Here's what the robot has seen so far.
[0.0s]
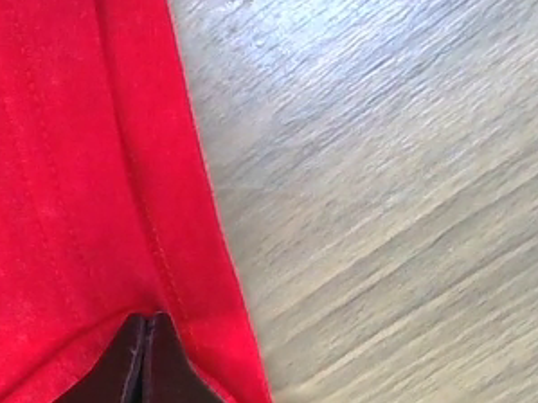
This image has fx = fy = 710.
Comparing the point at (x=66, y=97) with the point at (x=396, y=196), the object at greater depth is the point at (x=396, y=196).
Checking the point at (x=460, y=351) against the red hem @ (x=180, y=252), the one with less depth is the red hem @ (x=180, y=252).
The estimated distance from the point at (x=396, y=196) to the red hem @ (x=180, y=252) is 0.046 meters.
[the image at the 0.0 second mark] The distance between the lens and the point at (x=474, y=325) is 0.172 meters.
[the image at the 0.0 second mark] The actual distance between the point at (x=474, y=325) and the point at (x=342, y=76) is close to 0.072 meters.
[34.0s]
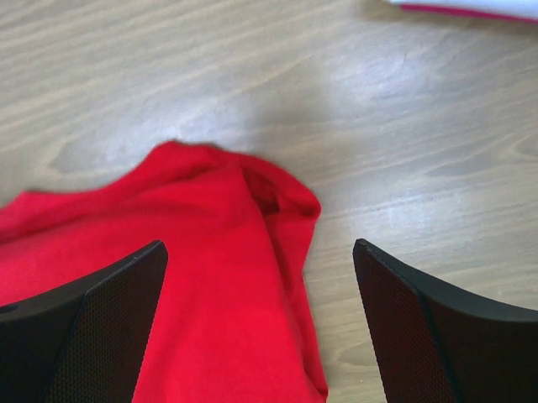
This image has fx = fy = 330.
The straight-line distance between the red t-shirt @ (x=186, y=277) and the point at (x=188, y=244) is 0.026 meters.
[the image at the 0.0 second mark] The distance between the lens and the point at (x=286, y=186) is 0.143 meters.
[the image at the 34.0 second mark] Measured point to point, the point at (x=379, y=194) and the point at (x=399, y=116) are 0.054 meters apart.
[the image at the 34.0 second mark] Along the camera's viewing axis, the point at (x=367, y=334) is 0.266 meters out.
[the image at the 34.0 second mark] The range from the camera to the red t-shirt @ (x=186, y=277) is 0.231 meters.
